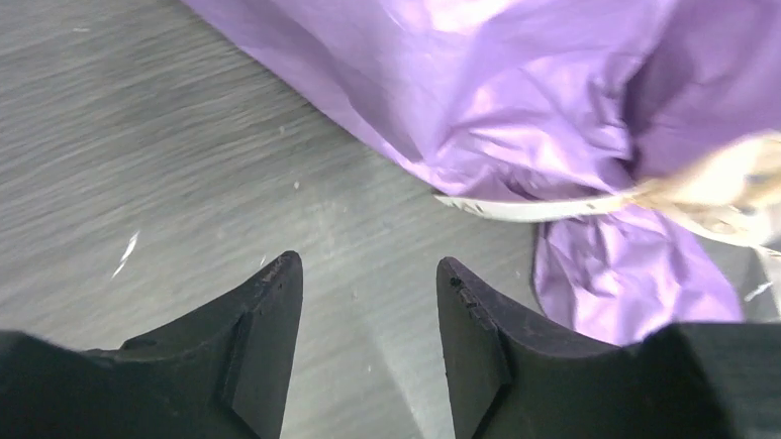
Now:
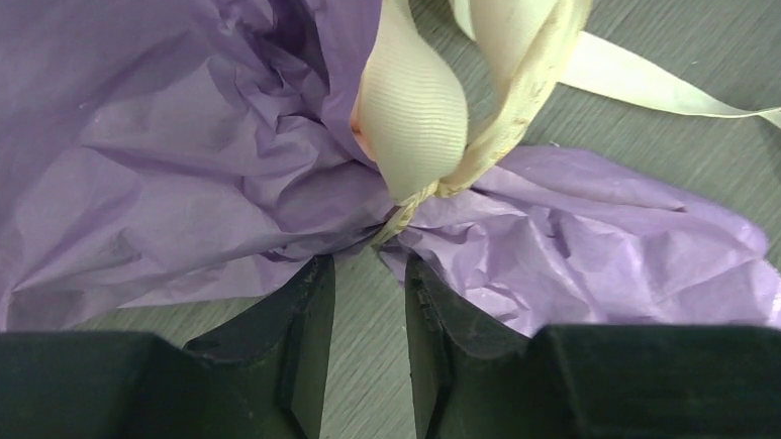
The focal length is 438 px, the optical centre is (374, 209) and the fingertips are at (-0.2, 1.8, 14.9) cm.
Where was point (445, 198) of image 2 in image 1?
[640, 208]
